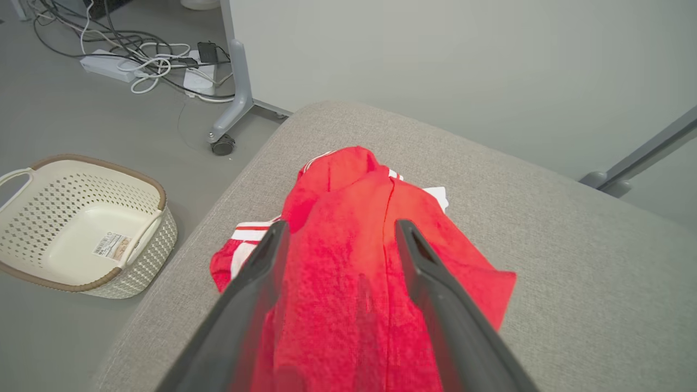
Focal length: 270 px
Is the cream perforated plastic basket at x=158, y=191 more in the foreground than point x=488, y=240?
no
How far is point x=589, y=136 from where the picture was taken in cm? Tell me briefly.
Point x=589, y=136 sits about 56 cm away.
How far back from the lens is point x=336, y=237 in cm? Tell me briefly.
Somewhere near 17 cm.
What depth would a depth sensor at the camera report for point x=311, y=277 in cm? Tell me briefly.
The camera is 16 cm from point x=311, y=277.
camera to point x=342, y=370 distance pls
I need it in cm. Tell me briefly.
14 cm or so.
i need the depth for point x=410, y=158
I need it in cm. Tell me briefly.
36 cm.
